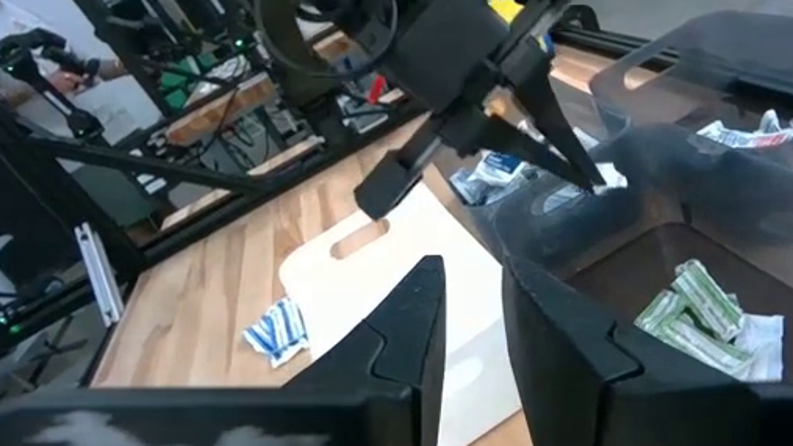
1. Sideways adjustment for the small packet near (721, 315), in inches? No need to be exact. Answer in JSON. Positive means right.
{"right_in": 6}
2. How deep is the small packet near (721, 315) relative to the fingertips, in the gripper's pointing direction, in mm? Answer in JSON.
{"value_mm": 151}
